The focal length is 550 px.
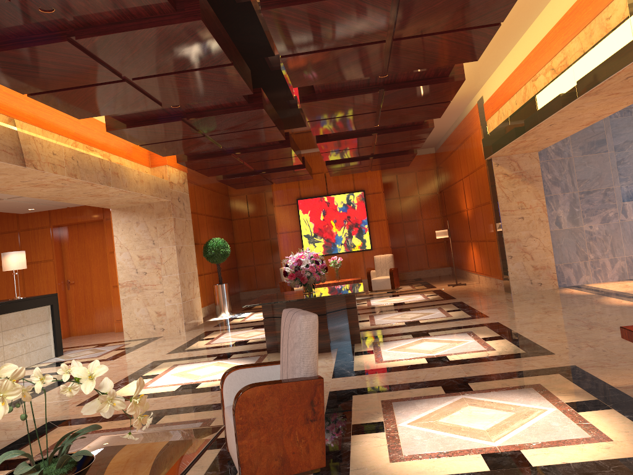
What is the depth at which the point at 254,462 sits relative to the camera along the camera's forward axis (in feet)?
10.6

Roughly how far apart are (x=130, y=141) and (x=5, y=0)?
4482mm

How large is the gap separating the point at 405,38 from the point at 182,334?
782 centimetres

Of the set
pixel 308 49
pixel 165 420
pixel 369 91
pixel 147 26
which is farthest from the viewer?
pixel 369 91

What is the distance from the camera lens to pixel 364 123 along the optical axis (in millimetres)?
8881

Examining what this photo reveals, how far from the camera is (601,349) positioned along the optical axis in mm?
5543

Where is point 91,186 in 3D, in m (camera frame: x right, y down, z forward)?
(-3.44, -0.45, 8.39)

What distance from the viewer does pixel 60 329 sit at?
1009 cm

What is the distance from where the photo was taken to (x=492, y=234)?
11.6m

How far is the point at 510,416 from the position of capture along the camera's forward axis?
12.9 ft

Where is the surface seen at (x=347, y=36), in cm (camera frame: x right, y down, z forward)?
(29, -166, 510)

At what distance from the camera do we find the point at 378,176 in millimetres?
15853

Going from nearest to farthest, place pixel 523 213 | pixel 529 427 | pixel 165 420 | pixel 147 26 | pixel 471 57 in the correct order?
pixel 529 427 → pixel 147 26 → pixel 165 420 → pixel 471 57 → pixel 523 213

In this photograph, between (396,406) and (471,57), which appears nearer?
(396,406)

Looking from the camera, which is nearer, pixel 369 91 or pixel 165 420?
pixel 165 420

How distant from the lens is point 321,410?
3.36 m

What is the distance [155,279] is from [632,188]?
9949 mm

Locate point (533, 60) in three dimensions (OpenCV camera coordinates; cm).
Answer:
(315, -225, 794)

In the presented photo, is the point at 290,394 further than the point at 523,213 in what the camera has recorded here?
No

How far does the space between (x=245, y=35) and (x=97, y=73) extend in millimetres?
2302

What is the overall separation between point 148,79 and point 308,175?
29.3 ft

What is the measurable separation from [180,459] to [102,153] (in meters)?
7.80

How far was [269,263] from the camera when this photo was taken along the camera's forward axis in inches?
716
